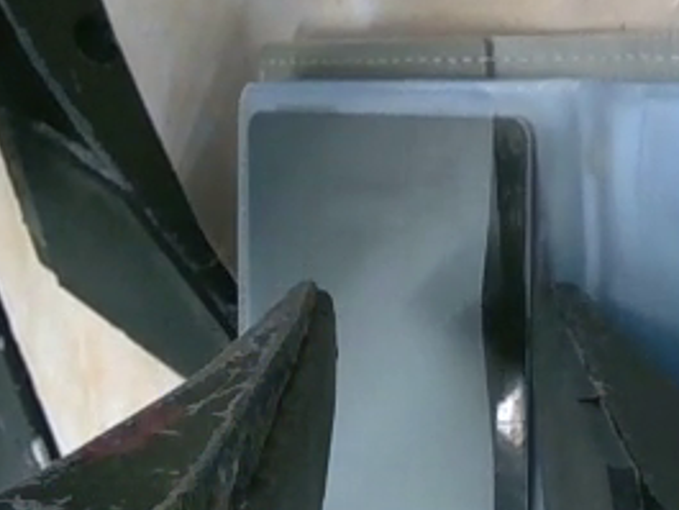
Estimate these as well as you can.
Q: Can you tell how far the surface at (278,34) is from the camera, in inches?
A: 8.3
Q: From the camera, how far is the surface at (108,490), in inches?
A: 3.3
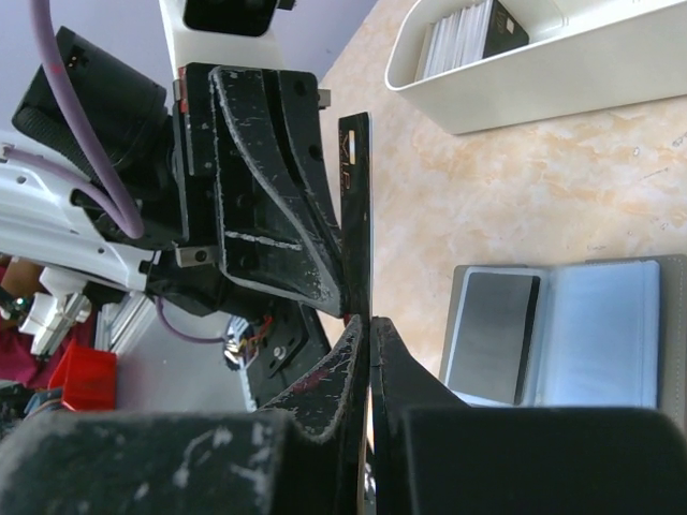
Q: Can you tell how far the surface at (191,374) is from the camera, in inches?
A: 25.9
Q: From the camera, how far is the surface at (554,241), in inches?
A: 12.2
